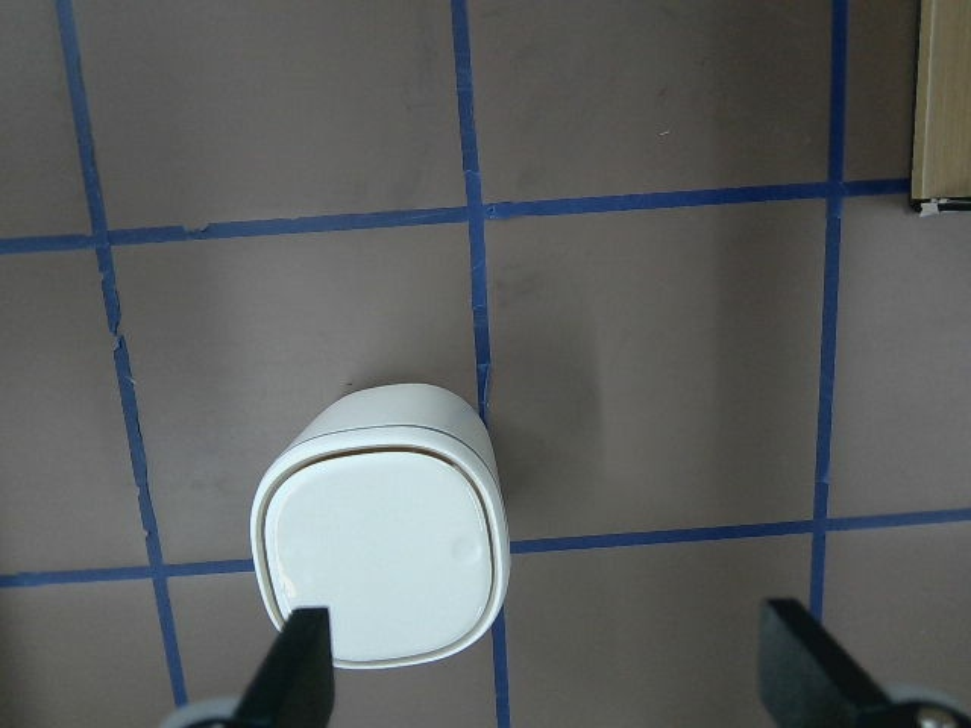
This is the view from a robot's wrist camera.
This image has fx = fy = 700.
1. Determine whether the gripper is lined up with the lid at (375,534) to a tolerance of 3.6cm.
Nope
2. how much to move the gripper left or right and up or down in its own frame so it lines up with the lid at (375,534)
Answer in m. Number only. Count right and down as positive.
[-0.069, 0.044]
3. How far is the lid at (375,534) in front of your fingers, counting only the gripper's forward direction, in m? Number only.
0.186
